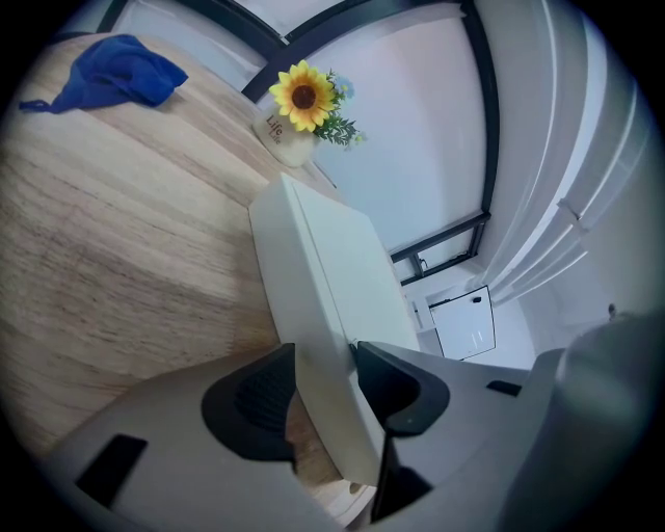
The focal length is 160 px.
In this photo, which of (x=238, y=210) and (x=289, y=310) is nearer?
(x=289, y=310)

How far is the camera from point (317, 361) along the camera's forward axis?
103 mm

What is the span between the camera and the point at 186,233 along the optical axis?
8.7 cm

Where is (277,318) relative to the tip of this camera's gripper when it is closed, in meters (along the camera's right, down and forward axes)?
(-0.050, -0.011, 0.009)

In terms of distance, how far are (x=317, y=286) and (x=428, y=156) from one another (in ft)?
3.551

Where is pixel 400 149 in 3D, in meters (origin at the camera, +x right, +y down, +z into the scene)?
(0.386, -0.640, 0.691)

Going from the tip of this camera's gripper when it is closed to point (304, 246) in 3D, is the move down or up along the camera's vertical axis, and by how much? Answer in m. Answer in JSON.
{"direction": "up", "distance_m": 0.067}

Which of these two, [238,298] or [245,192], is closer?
[238,298]

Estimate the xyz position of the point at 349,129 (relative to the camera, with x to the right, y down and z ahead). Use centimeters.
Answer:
(3.2, -22.0, 20.2)

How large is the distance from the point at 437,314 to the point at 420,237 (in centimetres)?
124.1

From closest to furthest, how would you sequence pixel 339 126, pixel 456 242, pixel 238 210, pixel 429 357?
1. pixel 429 357
2. pixel 238 210
3. pixel 339 126
4. pixel 456 242

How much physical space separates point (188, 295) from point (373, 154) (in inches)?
37.32

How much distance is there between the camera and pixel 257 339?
106 mm

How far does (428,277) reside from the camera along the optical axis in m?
2.038

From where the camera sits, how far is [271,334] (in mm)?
110

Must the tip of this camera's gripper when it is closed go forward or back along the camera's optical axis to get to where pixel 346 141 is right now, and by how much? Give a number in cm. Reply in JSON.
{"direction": "forward", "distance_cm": 10.8}

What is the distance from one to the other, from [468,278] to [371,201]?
186.4 cm

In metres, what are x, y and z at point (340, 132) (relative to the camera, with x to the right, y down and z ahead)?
(0.017, -0.221, 0.211)

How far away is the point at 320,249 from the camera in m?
0.117

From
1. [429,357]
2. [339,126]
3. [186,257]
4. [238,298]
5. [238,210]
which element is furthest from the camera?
[339,126]

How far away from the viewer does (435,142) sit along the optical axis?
0.646m

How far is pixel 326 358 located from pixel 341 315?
0.107ft

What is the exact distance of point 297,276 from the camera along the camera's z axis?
0.110 m

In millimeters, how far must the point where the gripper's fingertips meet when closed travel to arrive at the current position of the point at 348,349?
11

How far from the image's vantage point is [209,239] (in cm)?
10.2

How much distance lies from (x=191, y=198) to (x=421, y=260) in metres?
2.073
